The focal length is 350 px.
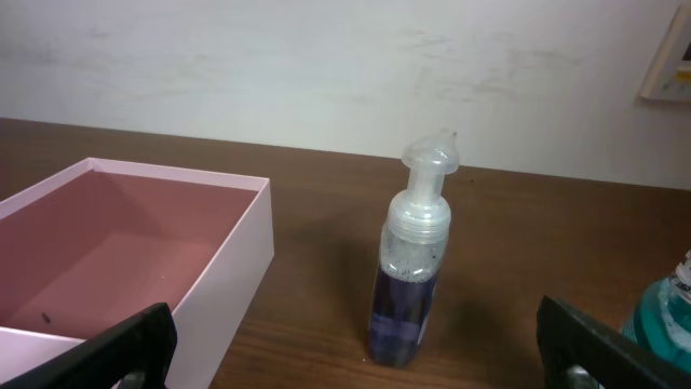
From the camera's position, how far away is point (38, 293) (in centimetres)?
31.5

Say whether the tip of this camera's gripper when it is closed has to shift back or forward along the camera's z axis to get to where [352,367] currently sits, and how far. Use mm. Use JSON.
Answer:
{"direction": "forward", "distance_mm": 173}

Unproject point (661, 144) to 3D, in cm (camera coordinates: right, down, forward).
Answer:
(49.5, -7.6, 53.8)

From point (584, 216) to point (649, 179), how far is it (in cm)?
19.6

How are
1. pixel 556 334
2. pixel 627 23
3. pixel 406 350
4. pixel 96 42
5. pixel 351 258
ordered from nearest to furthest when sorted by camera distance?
pixel 556 334
pixel 406 350
pixel 351 258
pixel 627 23
pixel 96 42

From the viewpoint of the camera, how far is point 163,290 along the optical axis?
32.6 centimetres

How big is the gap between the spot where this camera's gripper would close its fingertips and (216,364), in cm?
20.9

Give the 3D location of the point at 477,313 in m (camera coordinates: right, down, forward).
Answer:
(0.124, 0.111, 0.321)

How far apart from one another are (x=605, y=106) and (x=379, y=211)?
384mm

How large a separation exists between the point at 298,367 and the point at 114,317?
0.545ft

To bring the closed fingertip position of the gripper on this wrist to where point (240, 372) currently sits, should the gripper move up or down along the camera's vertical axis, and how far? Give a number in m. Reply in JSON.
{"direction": "down", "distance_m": 0.098}

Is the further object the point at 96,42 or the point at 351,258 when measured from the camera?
the point at 96,42

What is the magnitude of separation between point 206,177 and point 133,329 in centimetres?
28.2

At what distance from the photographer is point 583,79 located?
1.677 ft

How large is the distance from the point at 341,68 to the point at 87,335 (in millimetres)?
475

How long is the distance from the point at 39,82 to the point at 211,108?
0.336 metres

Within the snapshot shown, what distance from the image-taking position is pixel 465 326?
0.308 metres

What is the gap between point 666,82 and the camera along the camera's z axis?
477 millimetres

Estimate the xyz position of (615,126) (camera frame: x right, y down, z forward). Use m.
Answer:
(0.423, -0.103, 0.536)

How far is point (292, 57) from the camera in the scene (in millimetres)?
572

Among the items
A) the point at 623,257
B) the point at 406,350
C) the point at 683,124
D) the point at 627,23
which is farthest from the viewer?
the point at 683,124

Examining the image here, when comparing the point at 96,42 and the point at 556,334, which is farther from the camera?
the point at 96,42

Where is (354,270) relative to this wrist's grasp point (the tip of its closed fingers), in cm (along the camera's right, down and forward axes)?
(1.3, 4.5, 26.9)

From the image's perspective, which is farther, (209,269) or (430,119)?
(430,119)

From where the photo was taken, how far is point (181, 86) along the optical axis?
2.038 ft

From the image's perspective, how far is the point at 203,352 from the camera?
0.764 ft

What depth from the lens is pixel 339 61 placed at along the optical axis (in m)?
0.564
